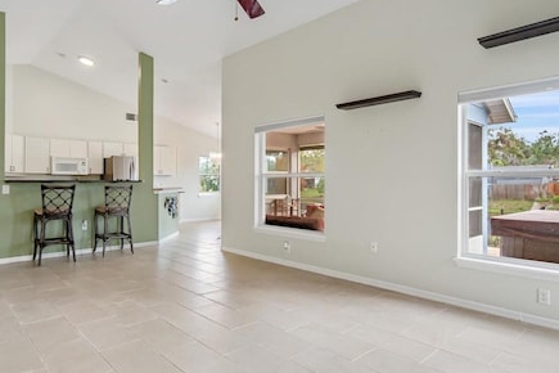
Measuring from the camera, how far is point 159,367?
2318 mm

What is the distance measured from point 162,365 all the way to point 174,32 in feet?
15.6

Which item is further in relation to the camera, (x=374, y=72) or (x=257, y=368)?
(x=374, y=72)

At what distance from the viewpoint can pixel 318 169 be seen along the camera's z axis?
503 centimetres

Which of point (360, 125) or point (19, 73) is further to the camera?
point (19, 73)

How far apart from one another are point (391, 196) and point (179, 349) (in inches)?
99.5

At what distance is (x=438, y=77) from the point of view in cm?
365

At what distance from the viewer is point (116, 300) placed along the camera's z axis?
3566 mm

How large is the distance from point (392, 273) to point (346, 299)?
0.63 meters

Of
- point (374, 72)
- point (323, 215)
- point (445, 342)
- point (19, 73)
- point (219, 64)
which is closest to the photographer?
point (445, 342)

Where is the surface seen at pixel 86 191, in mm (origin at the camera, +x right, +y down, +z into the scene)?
(-3030, 70, 5908)

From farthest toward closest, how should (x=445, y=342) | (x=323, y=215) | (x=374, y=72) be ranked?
(x=323, y=215)
(x=374, y=72)
(x=445, y=342)

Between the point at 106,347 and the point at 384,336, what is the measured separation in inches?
77.0

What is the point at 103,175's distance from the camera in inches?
349

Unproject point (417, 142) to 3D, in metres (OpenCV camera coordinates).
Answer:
(1.31, -0.43, 3.82)

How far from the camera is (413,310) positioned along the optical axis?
343 centimetres

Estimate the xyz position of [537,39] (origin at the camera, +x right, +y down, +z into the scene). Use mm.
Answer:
(1974, -1131, 3091)

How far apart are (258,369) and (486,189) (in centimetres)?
258

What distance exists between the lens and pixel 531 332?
9.81 ft

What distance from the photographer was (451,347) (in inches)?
106

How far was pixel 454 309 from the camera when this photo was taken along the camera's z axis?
3.48 meters

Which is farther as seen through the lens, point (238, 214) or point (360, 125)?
point (238, 214)

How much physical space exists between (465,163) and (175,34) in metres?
4.31
